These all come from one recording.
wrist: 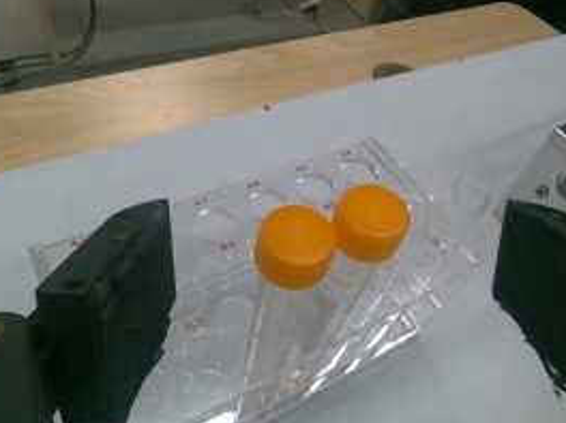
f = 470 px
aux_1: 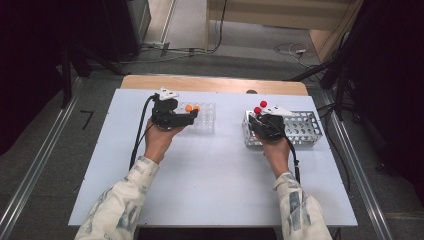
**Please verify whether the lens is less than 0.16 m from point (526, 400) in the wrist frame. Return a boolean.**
false

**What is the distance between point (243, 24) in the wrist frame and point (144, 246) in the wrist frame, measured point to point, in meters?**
The vector from point (243, 24) in the wrist frame to point (144, 246) in the wrist frame has a length of 1.85 m.

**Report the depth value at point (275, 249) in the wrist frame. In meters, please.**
Point (275, 249) in the wrist frame appears at a camera distance of 0.12 m.

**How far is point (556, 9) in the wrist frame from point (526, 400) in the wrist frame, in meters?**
The distance of point (556, 9) in the wrist frame from point (526, 400) in the wrist frame is about 1.12 m.

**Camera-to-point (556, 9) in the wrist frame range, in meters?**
The distance from the camera to point (556, 9) in the wrist frame is 1.06 m.

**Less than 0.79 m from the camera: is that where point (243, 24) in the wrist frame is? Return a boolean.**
false

